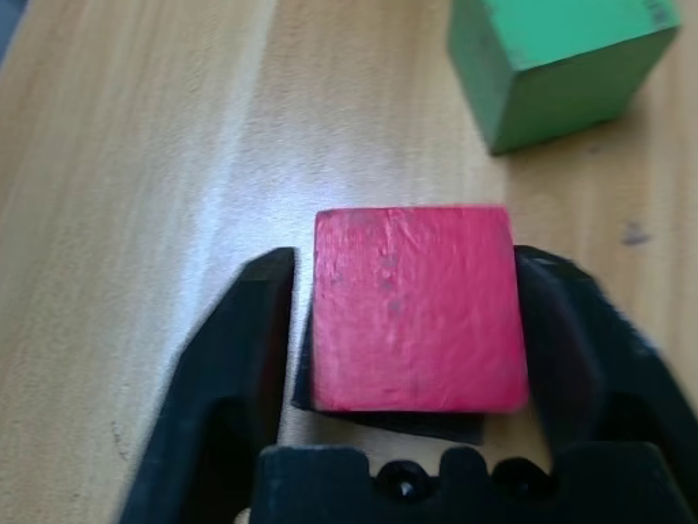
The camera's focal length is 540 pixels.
Measured from the camera, the closer of pixel (429, 59) and pixel (256, 438) is pixel (256, 438).
The camera sees pixel (192, 437) at a depth of 7.3 cm.
The estimated distance from pixel (97, 259) to pixel (256, 438) is 9.2 cm.
The distance between the lens and pixel (316, 400) is 10.6 cm.
How much farther pixel (365, 14) is than pixel (549, 210) from the camera: 2.2 cm.
Pixel (97, 259) is at a depth of 15.1 cm.
